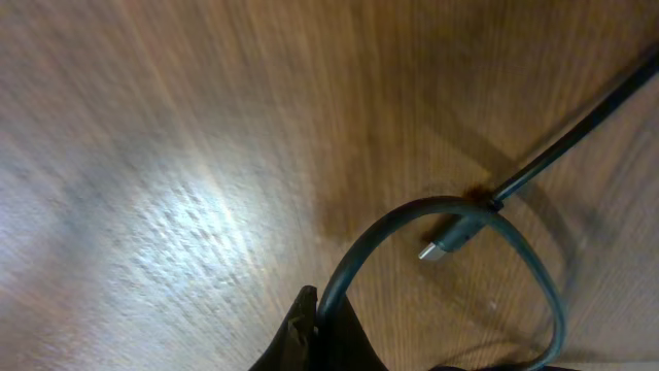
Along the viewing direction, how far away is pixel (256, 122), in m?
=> 0.075 metres.
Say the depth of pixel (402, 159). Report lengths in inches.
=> 3.3 inches.
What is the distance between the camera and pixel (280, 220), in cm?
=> 9.5 centimetres.
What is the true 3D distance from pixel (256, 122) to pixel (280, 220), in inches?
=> 1.2 inches.
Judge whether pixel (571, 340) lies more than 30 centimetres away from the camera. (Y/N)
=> N.
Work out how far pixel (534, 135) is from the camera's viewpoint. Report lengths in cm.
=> 8.4 centimetres.
